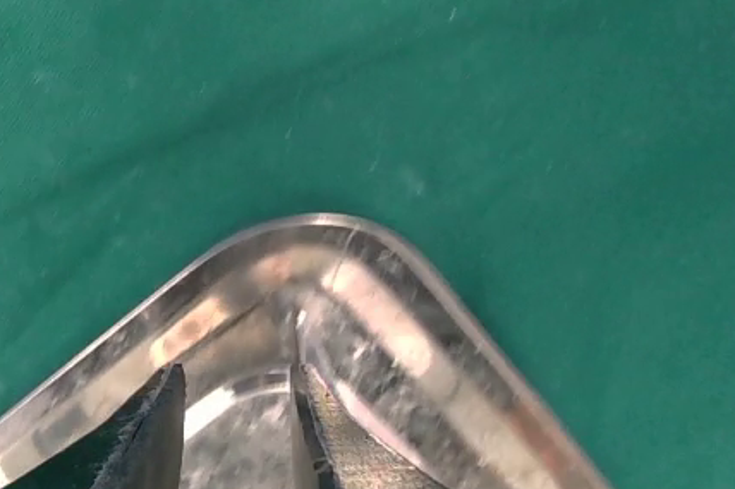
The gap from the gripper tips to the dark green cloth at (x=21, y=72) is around 8 cm.
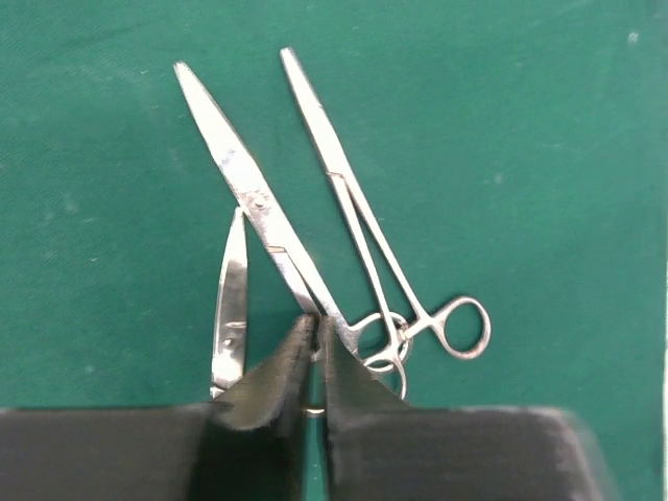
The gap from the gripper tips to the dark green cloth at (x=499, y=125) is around 10 cm.
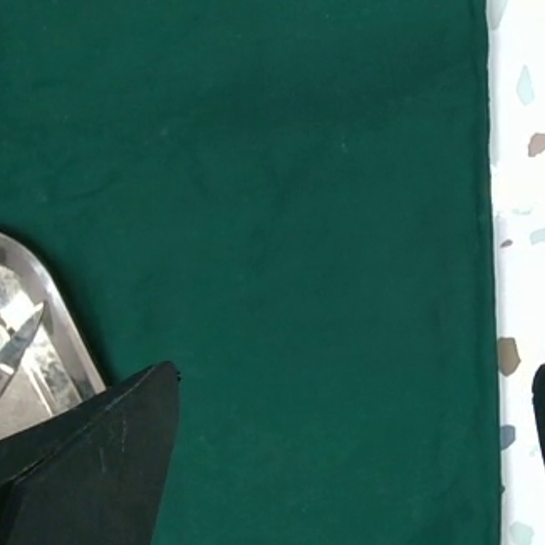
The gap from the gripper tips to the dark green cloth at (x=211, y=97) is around 16 cm.
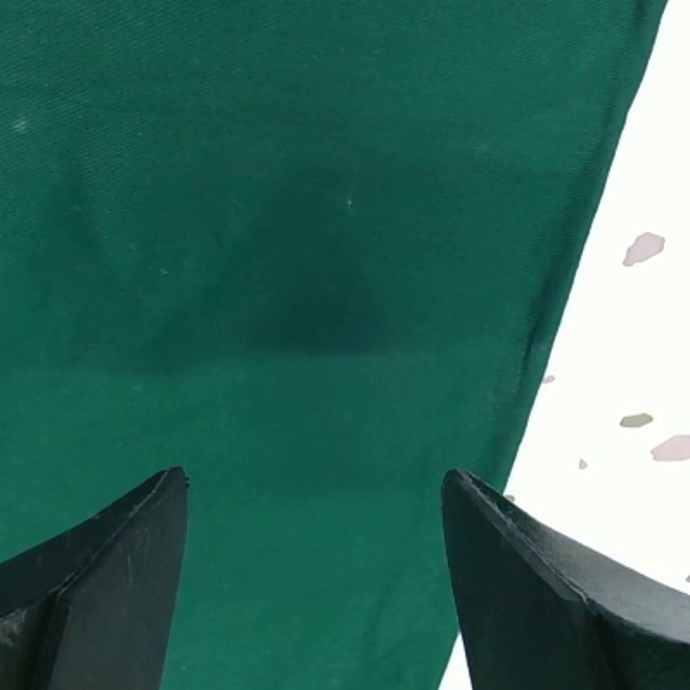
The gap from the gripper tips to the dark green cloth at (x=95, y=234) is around 8 cm.
